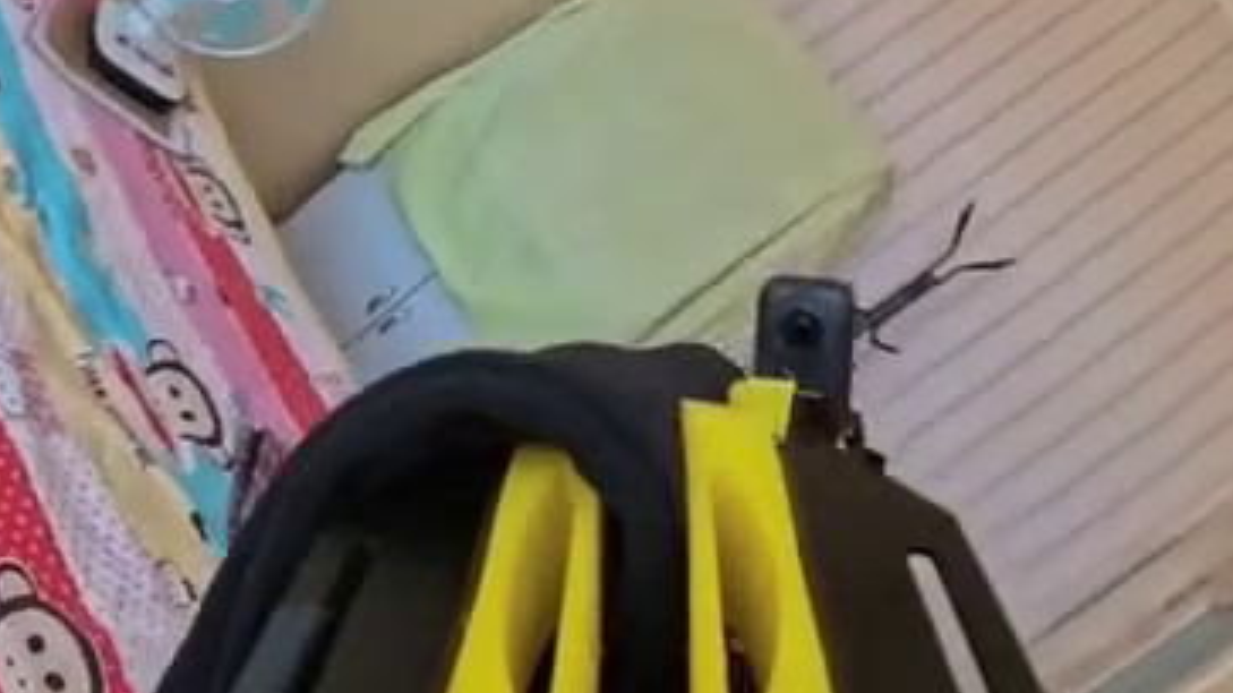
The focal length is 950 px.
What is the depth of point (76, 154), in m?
0.98
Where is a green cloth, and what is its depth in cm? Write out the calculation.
Location: (664, 140)
Edge pixels: (462, 307), (804, 50)
Size in pixels = √((804 − 462)² + (307 − 50)²) = 428 px
Actual size ≈ 93.2 cm
Distance from the camera = focal length × actual size / size in pixels = 950 × 93.2 / 428 = 206.9 cm
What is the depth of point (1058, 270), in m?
2.00
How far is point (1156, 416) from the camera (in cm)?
196.1
